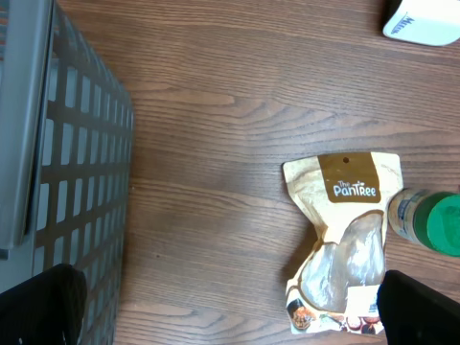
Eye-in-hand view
You point straight at the grey basket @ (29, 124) after moving 3.2 in to the left and 1.4 in up.
The side offset from the fingertips to the green cap works out to 9.1 in to the right.
The camera sees the grey basket at a depth of 5.0 in.
Seen from the camera, the green cap lies at a depth of 12.6 in.
